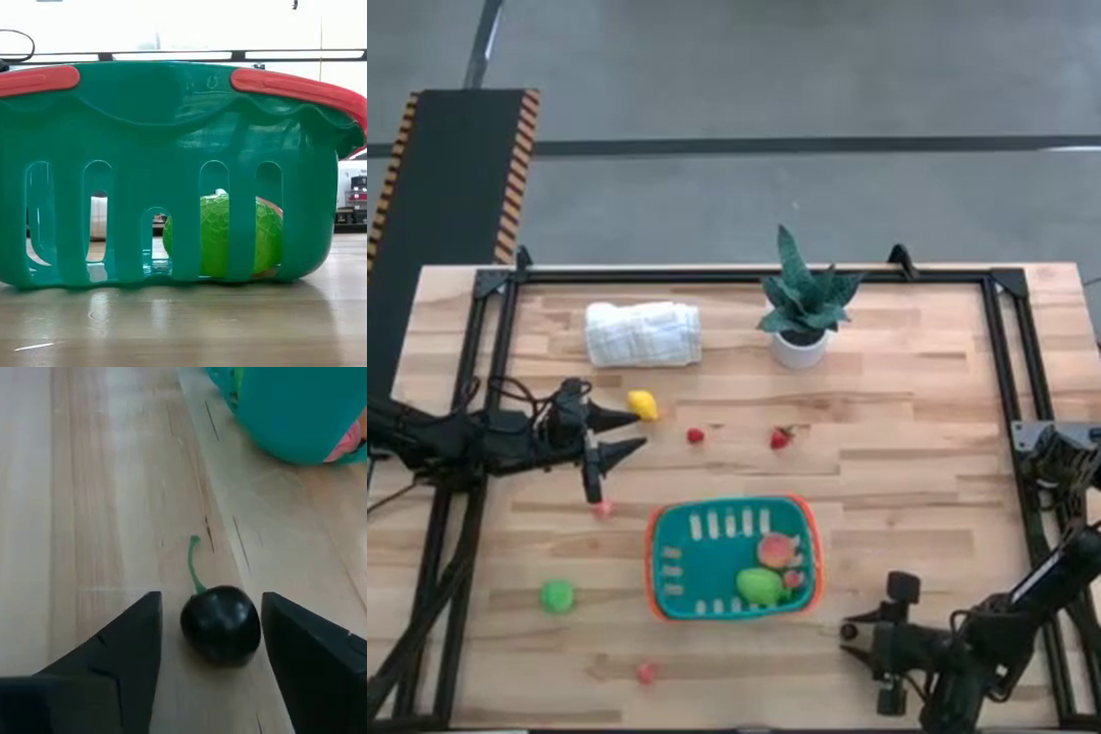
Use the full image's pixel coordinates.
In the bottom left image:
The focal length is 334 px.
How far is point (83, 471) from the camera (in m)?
0.151
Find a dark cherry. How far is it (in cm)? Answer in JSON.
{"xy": [220, 625], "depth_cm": 9.8}
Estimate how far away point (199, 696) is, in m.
0.102
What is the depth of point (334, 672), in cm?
6.7
